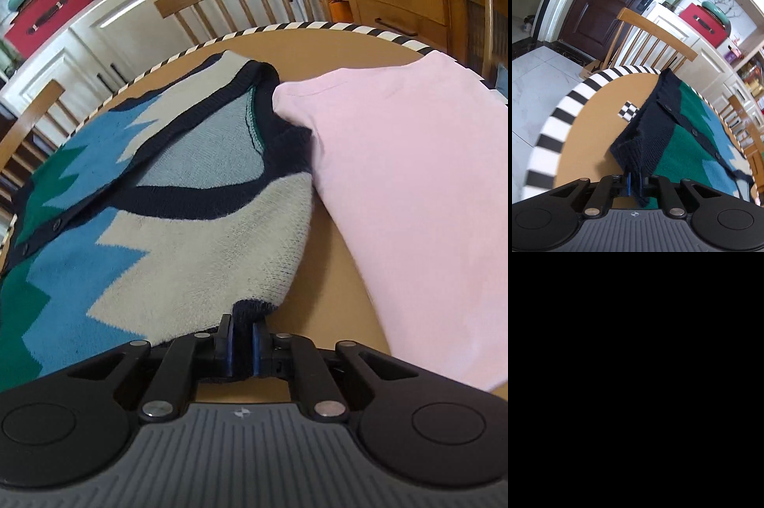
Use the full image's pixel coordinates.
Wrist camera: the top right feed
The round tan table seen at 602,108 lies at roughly 19.3 cm from the camera.
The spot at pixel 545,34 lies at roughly 123.5 cm from the camera.
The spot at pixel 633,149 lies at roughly 13.3 cm from the camera.
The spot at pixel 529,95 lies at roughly 89.3 cm from the camera.
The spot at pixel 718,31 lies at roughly 87.5 cm from the camera.
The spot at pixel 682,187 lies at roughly 8.7 cm from the camera.
